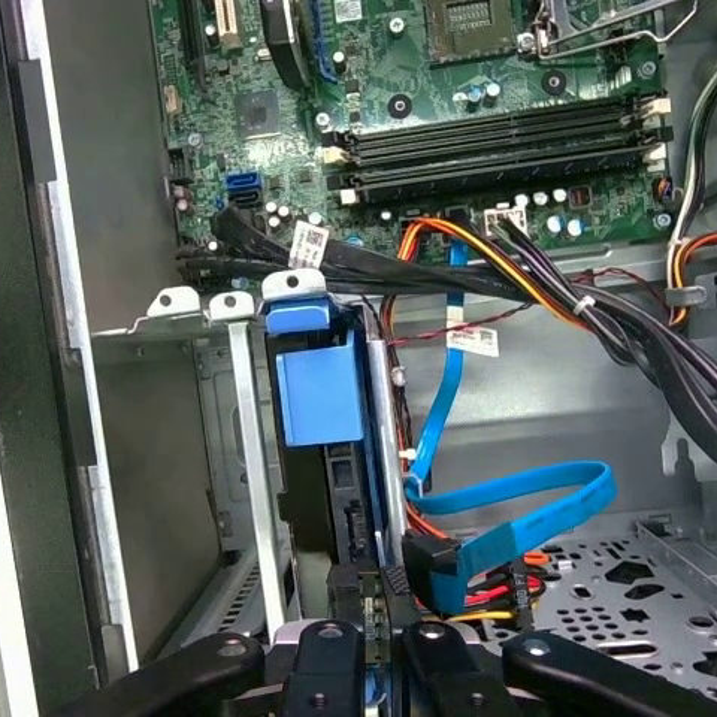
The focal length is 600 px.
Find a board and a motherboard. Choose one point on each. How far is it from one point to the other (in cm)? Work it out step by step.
Board: at (241, 123), depth ~ 30.2 cm
Motherboard: at (354, 118), depth ~ 29.6 cm
Gap across the image ~ 5.8 cm
Depth gap = 30.2 - 29.6 = 0.6 cm
Distance = sqrt(gap across the image**2 + depth gap**2) = sqrt(5.8**2 + 0.6**2) = 5.8 cm
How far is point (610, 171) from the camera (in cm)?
28.8
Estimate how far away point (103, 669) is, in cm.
16.0
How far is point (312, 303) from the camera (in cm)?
16.3
